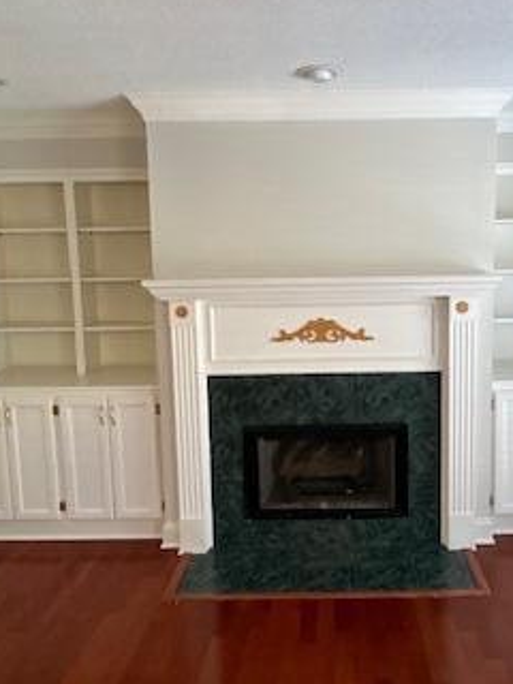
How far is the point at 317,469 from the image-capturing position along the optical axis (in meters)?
3.69

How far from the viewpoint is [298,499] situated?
3699mm

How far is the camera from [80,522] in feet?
13.1

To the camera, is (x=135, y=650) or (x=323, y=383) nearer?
(x=135, y=650)

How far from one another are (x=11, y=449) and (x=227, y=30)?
280cm

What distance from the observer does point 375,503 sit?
361 cm

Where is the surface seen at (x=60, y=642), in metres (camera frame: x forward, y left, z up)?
(2.99, 0.87, -1.37)

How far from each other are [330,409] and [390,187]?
133cm

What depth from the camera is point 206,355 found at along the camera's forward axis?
11.5 feet

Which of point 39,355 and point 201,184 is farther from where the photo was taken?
point 39,355

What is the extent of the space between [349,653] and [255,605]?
1.98 feet

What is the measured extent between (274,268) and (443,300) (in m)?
0.98

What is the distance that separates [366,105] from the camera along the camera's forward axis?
326 cm

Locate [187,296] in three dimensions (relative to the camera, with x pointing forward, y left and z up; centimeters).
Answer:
(341, 36, 26)

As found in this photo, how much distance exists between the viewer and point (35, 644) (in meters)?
2.99

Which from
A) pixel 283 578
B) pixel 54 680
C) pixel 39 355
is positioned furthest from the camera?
pixel 39 355

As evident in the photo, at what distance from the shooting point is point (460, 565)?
10.8 feet

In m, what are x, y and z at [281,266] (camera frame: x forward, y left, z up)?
(3.50, -0.16, 0.45)

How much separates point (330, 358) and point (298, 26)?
1774 mm

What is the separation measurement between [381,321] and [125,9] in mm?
1992

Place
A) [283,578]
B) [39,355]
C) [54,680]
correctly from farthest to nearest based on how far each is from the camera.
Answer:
[39,355], [283,578], [54,680]

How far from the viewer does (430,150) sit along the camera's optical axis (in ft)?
10.9

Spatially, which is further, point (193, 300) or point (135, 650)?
point (193, 300)
